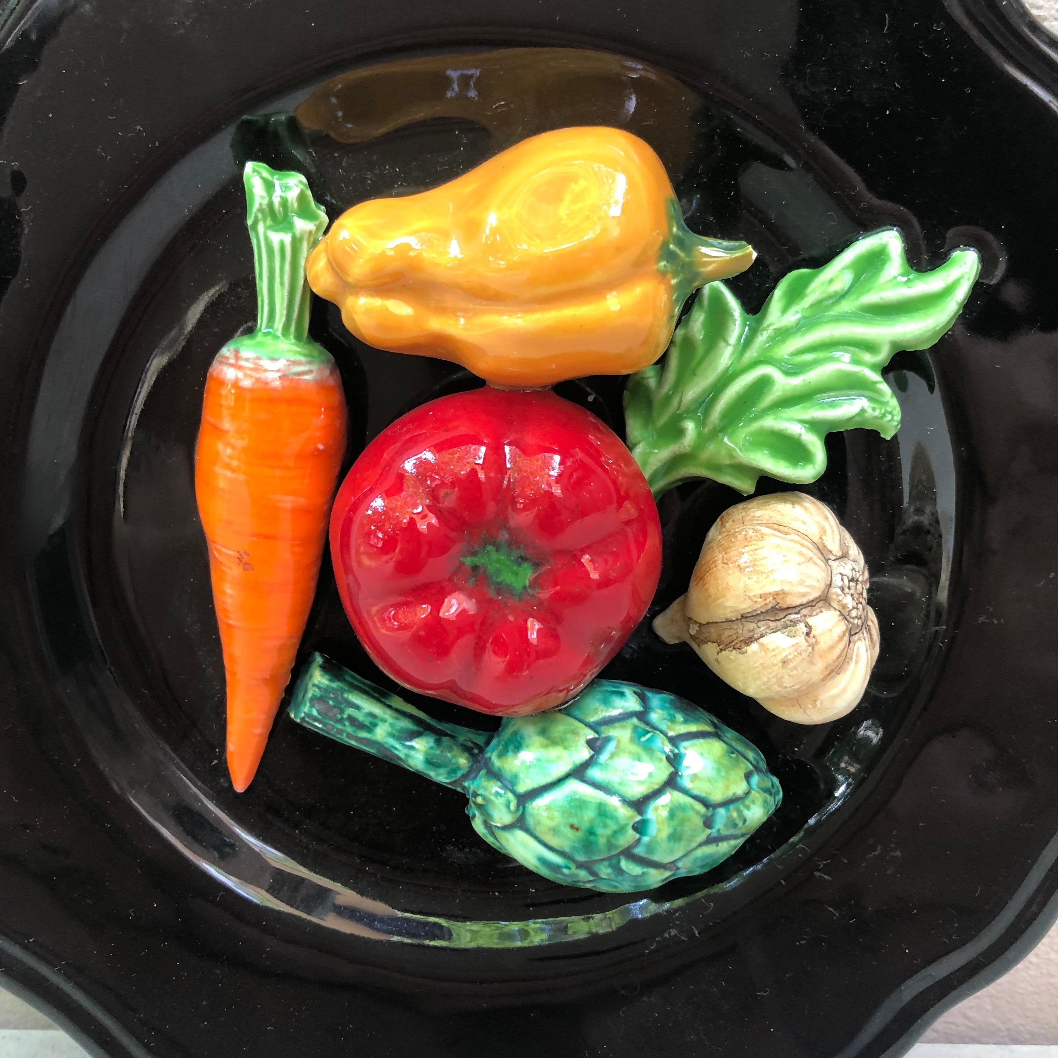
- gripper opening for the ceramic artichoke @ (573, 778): 4.1 centimetres.
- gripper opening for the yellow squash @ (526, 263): 4.2 centimetres.
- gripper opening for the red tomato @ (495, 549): 6.2 centimetres.
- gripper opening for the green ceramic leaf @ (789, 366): 4.3 centimetres.
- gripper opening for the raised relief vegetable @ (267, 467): 2.9 centimetres.
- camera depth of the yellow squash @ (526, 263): 15.1 centimetres.
